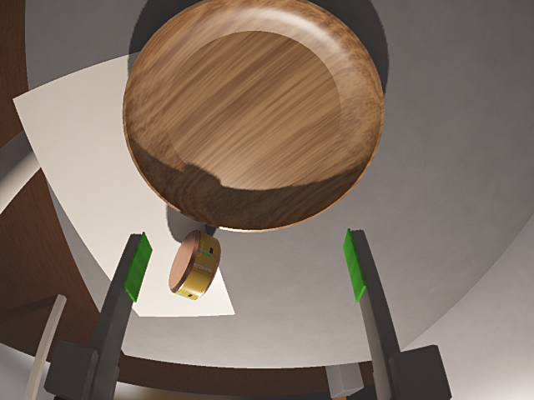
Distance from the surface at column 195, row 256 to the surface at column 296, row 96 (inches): 8 inches
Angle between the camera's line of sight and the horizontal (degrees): 52 deg
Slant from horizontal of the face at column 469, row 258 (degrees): 0 deg
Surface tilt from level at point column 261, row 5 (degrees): 40 deg
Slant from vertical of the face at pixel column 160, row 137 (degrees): 68 deg
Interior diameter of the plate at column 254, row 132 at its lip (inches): 9 inches
